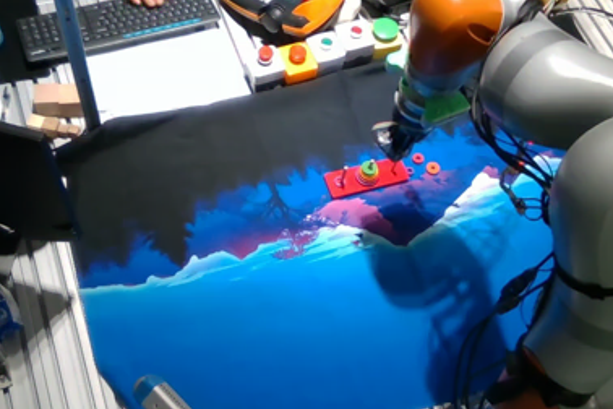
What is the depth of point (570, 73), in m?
0.841
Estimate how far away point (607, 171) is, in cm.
71.9
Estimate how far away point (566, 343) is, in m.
0.891
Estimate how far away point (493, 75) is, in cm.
90.3
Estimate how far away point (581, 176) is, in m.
0.735
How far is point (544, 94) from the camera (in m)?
0.849
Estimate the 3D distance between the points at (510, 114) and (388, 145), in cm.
42.0
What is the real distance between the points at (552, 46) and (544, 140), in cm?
10.9
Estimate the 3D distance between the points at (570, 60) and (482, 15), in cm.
18.1
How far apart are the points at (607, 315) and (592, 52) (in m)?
0.304
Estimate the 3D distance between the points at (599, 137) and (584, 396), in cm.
34.0
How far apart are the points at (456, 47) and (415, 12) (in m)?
0.079
